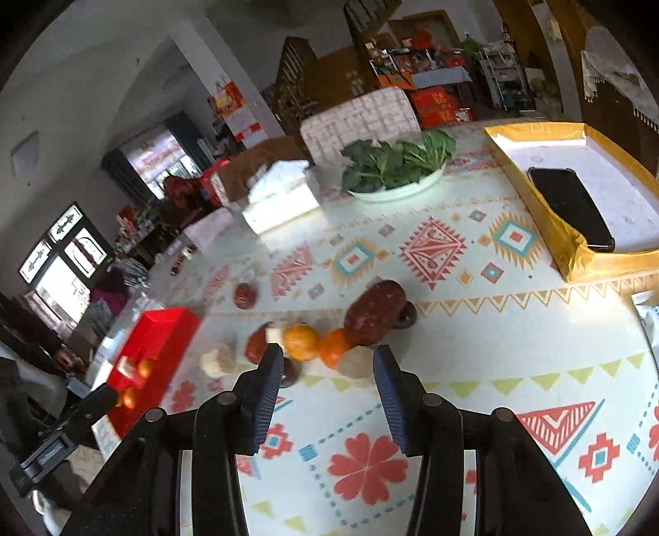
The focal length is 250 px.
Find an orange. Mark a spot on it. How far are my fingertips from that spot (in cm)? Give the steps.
Where the fingertips would meet: at (327, 354), depth ≈ 12.9 cm
Orange: at (300, 339), depth ≈ 20.2 cm
Forward = object depth - fingertip depth = 20.2 - 12.9 = 7.3 cm
Right of the fingertips ≈ -2.1 cm
Down from the fingertips ≈ 0.8 cm
Distance = sqrt(forward^2 + right^2 + down^2) = sqrt(7.3^2 + (-2.1)^2 + 0.8^2) = 7.6 cm
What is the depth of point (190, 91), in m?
4.155
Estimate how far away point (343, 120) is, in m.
0.746
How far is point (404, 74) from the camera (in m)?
1.770
